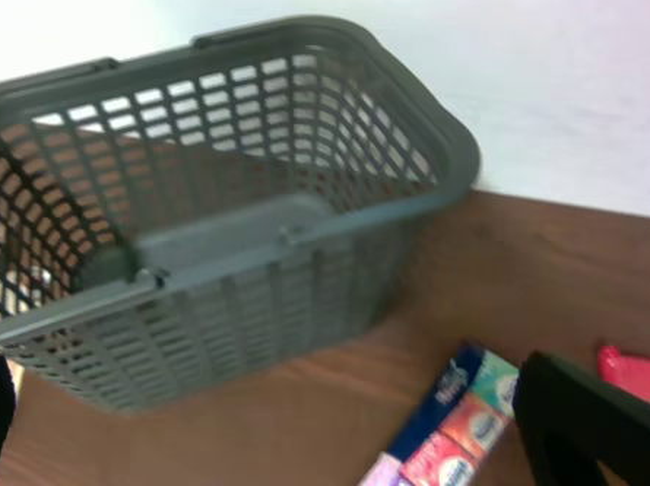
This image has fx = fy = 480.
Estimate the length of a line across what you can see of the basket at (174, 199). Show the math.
True size ~ 35.2 cm
Opposite edges: (144, 57), (218, 382)
Size in the image = sqrt((218 - 144)**2 + (382 - 57)**2) = 333 px
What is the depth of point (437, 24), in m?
0.55
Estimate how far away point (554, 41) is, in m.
0.53
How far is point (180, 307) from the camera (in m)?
0.34
